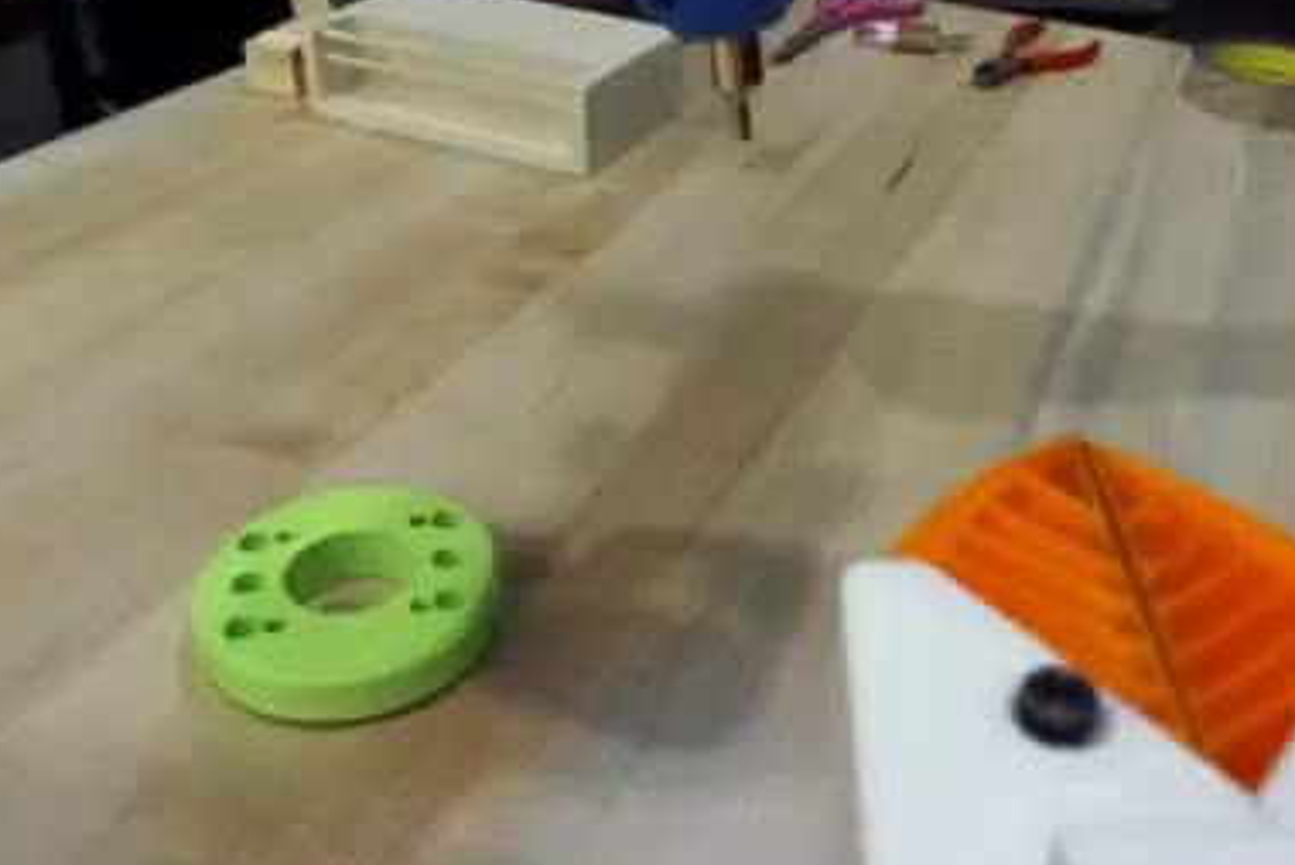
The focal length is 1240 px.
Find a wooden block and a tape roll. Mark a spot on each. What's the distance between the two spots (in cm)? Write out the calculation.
Wooden block: at (503, 73), depth: about 67.3 cm
Tape roll: at (1272, 80), depth: about 79.3 cm
Difference in the image plane: about 46.4 cm
Depth difference = 79.3 - 67.3 = 12.0 cm
Straight-line distance = sqrt(difference in the image plane^2 + depth difference^2) = sqrt(46.4^2 + 12.0^2) = 47.9 cm
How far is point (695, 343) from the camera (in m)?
0.53
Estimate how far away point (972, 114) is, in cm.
78.0
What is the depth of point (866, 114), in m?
0.77
